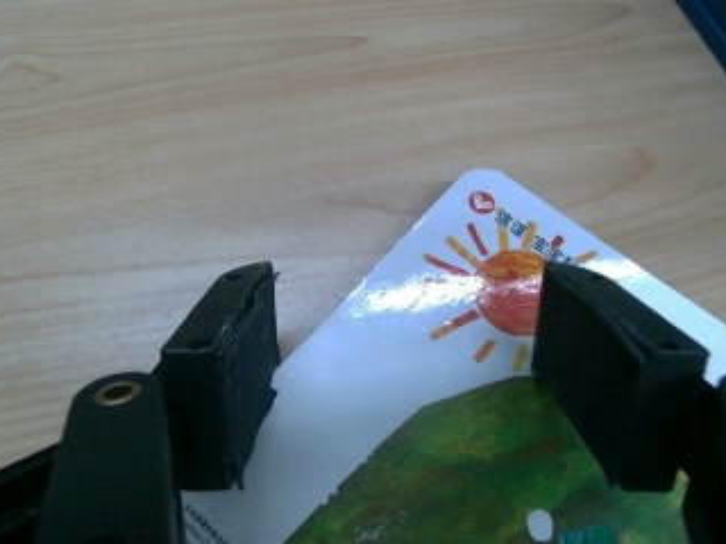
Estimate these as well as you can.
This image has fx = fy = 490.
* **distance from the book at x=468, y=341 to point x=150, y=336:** 7.1 centimetres
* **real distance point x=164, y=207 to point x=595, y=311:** 10.2 centimetres
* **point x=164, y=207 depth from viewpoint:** 12.5 centimetres
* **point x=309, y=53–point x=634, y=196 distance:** 10.5 centimetres
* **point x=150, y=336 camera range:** 11.2 centimetres
